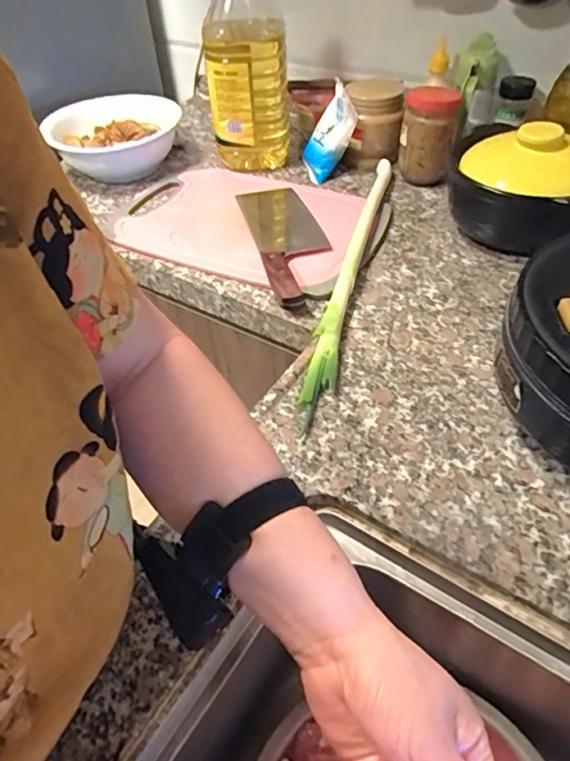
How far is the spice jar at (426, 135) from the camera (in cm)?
81.9
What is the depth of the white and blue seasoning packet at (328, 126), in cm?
89.7
